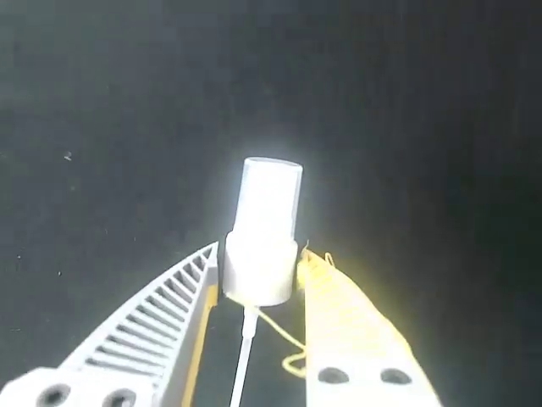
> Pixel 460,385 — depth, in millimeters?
220mm
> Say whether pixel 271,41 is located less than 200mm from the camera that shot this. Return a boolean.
False
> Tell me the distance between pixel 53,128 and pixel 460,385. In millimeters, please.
395mm
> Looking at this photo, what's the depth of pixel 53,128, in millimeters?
379mm
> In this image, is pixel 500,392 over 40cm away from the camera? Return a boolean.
False
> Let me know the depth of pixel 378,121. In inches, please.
10.3in
